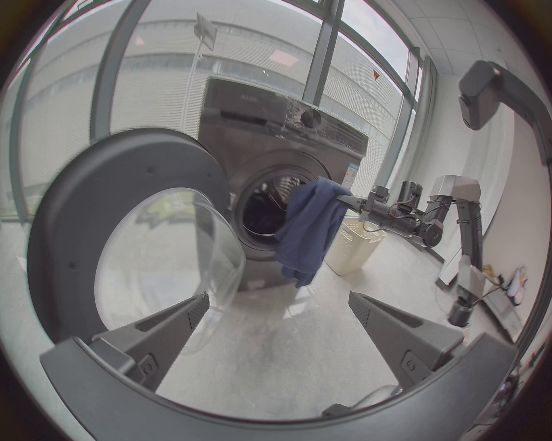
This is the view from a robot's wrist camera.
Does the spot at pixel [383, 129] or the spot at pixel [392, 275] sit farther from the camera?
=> the spot at pixel [383, 129]
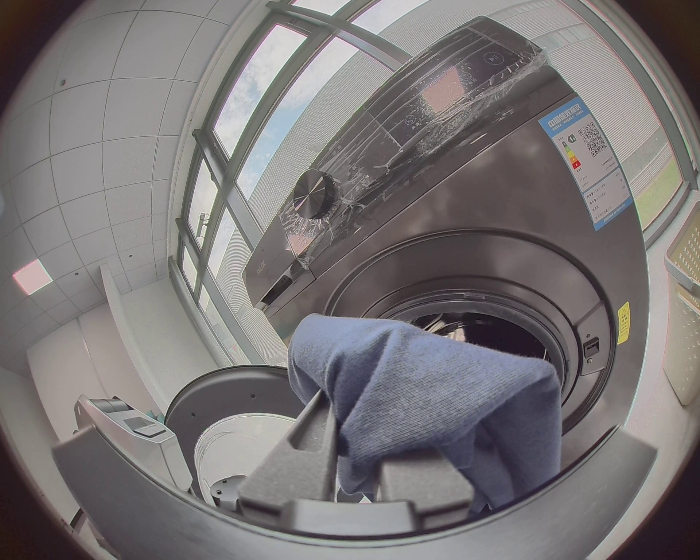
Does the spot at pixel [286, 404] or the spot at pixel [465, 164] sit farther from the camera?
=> the spot at pixel [286, 404]
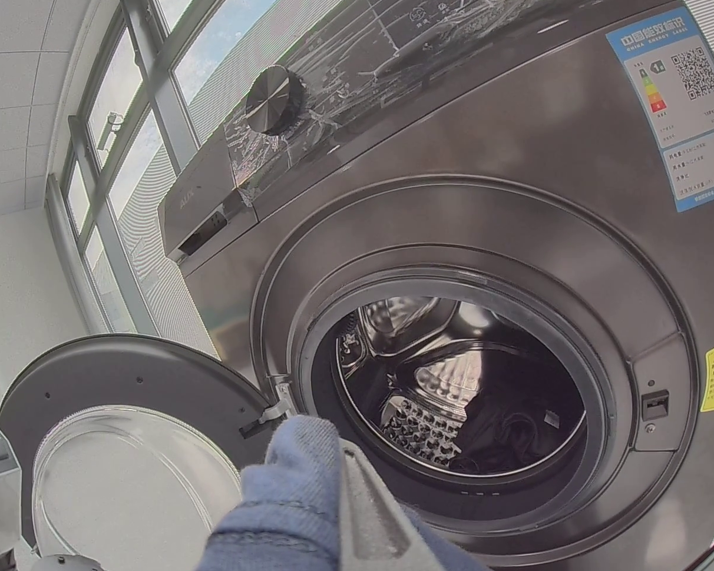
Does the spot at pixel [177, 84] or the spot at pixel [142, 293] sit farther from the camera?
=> the spot at pixel [142, 293]
